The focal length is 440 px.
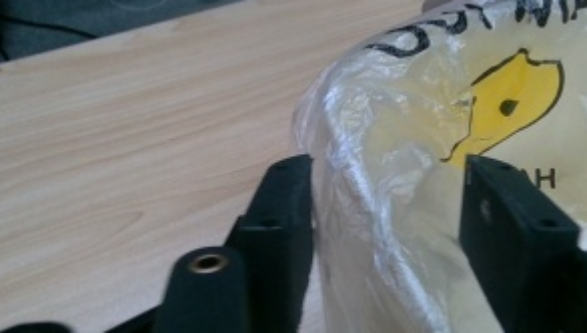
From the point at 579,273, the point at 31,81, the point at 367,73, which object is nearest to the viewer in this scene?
the point at 579,273

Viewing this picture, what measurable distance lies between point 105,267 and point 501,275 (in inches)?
9.01

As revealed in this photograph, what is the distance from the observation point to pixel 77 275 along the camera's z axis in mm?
252

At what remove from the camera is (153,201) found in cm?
27.5

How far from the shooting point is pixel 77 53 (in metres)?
0.359

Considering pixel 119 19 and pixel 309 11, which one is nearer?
pixel 309 11

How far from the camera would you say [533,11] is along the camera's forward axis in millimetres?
127

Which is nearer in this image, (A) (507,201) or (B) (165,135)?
(A) (507,201)

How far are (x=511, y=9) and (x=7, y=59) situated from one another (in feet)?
4.989

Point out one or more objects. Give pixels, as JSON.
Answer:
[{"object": "clear plastic bag", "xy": [563, 127]}]

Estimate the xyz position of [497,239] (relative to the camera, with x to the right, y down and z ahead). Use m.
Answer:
(0.038, 0.014, 0.078)

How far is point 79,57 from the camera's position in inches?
13.99

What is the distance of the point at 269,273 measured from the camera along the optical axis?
76 mm

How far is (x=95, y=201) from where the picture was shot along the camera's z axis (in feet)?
0.914

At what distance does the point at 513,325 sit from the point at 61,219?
0.266 meters

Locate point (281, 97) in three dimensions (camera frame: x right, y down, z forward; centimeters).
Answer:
(-0.8, -4.9, 31.4)

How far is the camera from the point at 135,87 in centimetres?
33.2

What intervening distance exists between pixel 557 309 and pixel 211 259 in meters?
0.059
